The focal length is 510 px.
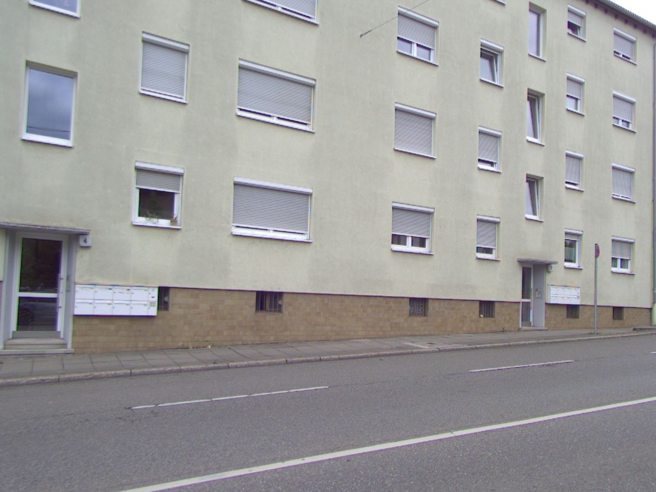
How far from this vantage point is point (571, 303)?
766 inches

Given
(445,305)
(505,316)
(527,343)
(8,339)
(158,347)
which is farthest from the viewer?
(505,316)

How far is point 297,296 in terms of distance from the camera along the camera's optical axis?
44.7ft

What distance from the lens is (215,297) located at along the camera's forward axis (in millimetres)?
12544

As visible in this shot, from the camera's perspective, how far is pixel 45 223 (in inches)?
415

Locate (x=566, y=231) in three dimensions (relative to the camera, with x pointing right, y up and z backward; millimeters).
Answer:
(9177, 524, -19515)

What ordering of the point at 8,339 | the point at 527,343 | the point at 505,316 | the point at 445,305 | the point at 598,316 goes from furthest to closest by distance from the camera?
1. the point at 598,316
2. the point at 505,316
3. the point at 445,305
4. the point at 527,343
5. the point at 8,339

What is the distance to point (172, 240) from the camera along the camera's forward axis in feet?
39.7

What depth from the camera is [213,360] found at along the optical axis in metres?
10.2

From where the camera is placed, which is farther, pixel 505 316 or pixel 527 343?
pixel 505 316

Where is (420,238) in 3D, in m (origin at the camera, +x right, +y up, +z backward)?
(3.15, 0.24, -17.33)

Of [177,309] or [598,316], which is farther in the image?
[598,316]

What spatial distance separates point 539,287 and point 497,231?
9.41ft

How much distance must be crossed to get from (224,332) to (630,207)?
18049 millimetres

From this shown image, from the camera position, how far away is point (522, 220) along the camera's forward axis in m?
18.1

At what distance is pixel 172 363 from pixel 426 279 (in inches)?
340

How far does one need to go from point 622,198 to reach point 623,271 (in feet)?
9.53

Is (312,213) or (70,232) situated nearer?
(70,232)

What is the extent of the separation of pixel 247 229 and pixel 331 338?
11.8ft

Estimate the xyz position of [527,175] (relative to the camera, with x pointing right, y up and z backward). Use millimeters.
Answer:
(7407, 2489, -18912)

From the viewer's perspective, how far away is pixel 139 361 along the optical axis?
32.8 ft

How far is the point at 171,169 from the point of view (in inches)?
481

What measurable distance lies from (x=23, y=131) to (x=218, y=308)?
552cm
